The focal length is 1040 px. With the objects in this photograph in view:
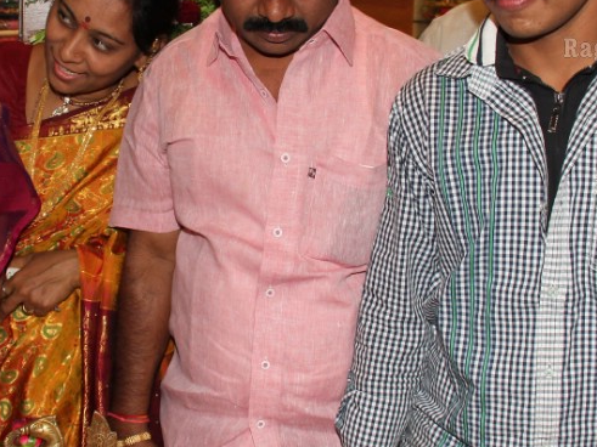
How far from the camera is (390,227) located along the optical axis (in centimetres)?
172

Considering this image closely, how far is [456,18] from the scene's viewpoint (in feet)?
11.0

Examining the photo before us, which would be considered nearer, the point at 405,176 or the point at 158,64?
the point at 405,176

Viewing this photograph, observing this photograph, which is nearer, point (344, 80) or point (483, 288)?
point (483, 288)

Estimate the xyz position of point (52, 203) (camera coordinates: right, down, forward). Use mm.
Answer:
(-554, -45, 2312)

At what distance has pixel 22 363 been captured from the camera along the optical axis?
2.29 meters

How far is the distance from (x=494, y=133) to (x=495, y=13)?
18cm

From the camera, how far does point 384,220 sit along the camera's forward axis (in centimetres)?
175

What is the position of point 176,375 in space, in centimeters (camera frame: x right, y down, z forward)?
(-23, 29, 199)

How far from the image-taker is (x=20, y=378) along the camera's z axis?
7.53ft

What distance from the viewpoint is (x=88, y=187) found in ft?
7.65

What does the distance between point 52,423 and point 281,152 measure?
75 centimetres

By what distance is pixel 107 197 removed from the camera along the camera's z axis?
2346 mm

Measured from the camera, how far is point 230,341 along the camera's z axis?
189 centimetres

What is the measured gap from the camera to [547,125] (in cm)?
160

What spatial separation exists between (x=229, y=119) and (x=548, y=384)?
74 centimetres

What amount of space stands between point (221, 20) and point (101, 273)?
2.16ft

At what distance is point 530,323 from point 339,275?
41 centimetres

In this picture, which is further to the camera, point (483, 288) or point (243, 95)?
point (243, 95)

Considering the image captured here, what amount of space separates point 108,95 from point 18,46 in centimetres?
28

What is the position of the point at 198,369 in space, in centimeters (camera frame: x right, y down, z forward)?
(-19, 27, 193)
